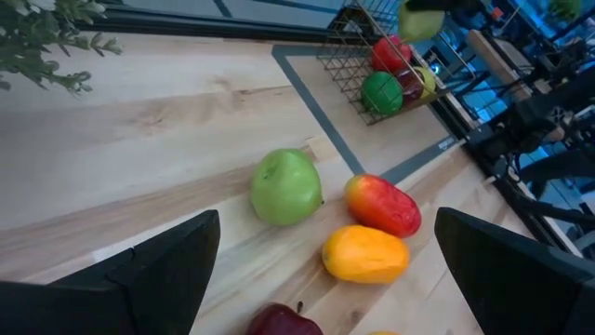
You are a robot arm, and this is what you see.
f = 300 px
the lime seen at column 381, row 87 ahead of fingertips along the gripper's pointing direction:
0.423 metres
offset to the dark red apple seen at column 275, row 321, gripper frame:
0.028 metres to the left, 0.120 metres down and 0.069 metres forward
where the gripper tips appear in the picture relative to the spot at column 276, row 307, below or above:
above
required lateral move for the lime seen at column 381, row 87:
right
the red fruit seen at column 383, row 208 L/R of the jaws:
right
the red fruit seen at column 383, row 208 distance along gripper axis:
0.221 metres
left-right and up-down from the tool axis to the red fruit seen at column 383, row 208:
0.086 metres to the right and 0.107 metres down
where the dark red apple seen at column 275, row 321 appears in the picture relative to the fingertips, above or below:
below
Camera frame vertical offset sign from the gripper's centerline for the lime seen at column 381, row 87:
up
